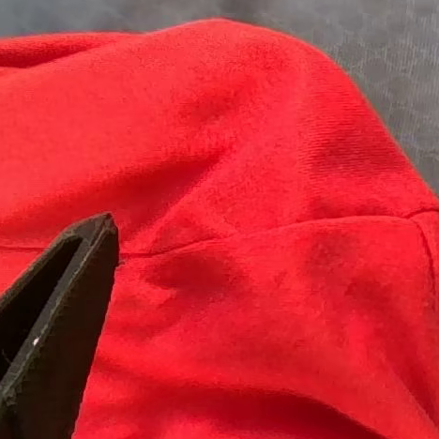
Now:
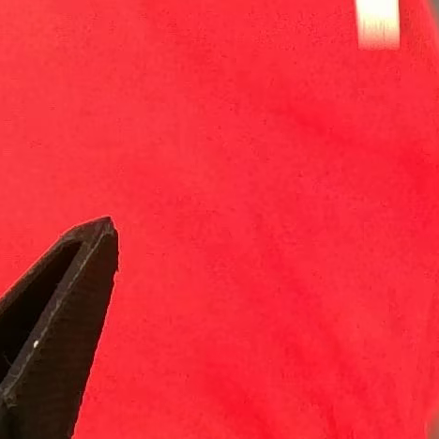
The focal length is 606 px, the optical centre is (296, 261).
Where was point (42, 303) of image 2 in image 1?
on the gripper
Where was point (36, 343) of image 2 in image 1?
on the gripper
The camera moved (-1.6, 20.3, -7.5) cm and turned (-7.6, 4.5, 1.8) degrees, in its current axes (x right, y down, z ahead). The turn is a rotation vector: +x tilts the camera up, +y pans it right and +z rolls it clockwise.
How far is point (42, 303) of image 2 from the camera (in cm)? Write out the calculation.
Same point in image 1: it moves with the camera, so can't triangulate
Estimated depth: about 9.2 cm
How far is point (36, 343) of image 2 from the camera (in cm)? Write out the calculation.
Same point in image 1: it moves with the camera, so can't triangulate
Estimated depth: about 8.1 cm
